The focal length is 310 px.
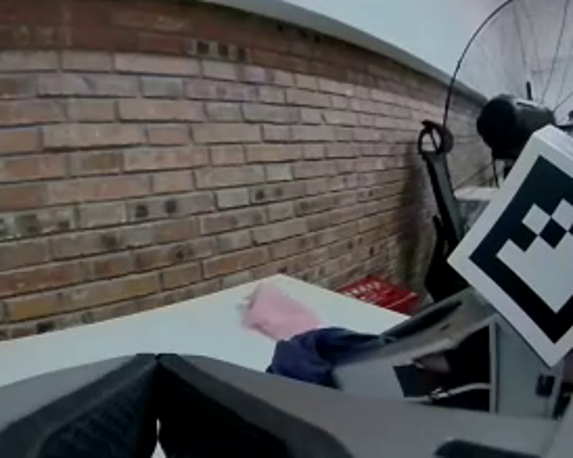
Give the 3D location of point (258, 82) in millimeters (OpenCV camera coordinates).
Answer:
(-62, -431, 897)

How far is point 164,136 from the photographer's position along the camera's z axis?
69.2 cm

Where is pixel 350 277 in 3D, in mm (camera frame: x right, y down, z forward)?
(256, 190, 1336)

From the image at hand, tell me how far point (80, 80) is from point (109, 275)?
0.450 metres

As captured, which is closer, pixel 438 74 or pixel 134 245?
pixel 134 245

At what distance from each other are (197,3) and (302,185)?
63.7 cm

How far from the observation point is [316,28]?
0.988m

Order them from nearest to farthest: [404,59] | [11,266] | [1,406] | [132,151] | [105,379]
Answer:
[1,406], [105,379], [11,266], [132,151], [404,59]

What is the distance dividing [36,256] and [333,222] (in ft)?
3.200

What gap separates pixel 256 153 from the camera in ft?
2.985

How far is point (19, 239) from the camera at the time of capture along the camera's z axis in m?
0.473

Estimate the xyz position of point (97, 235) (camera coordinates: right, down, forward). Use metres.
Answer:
(-0.399, 0.020, 0.596)

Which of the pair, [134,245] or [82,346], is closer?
[82,346]

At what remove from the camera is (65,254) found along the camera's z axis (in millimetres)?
548

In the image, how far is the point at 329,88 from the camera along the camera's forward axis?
45.26 inches

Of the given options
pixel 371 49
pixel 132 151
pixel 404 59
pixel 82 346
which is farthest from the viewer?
pixel 404 59

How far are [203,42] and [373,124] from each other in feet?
2.824

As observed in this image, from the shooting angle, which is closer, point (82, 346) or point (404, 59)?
point (82, 346)

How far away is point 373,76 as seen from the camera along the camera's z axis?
1.385 meters

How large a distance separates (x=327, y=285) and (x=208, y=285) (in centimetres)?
53.2

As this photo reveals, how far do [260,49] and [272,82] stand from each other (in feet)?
0.359

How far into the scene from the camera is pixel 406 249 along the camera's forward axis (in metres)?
1.716

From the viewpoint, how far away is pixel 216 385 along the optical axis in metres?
0.085
